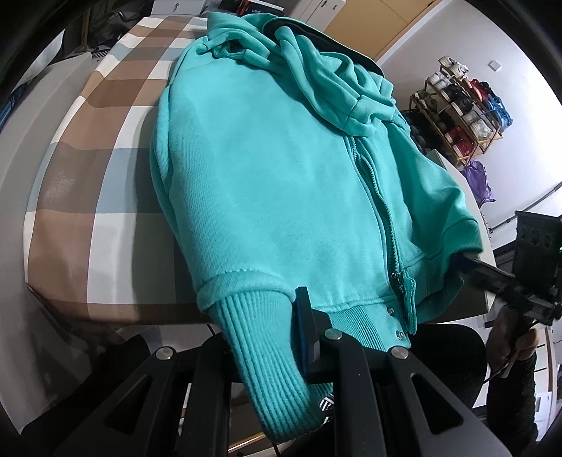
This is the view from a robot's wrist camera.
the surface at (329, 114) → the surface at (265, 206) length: 0.122 m.
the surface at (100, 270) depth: 0.087 m.
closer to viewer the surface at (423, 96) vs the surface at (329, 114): The surface at (329, 114).
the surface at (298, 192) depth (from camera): 0.143 m.
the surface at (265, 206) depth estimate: 0.126 m.
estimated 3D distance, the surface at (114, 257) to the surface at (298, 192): 0.123 m.
